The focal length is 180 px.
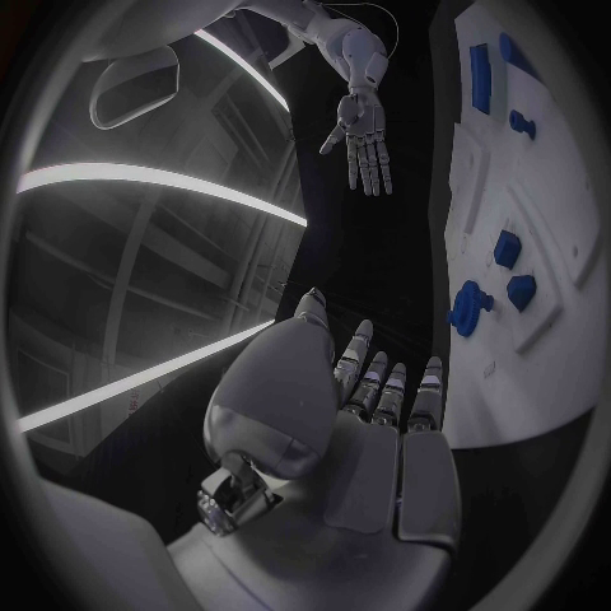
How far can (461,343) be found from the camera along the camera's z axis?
172 millimetres
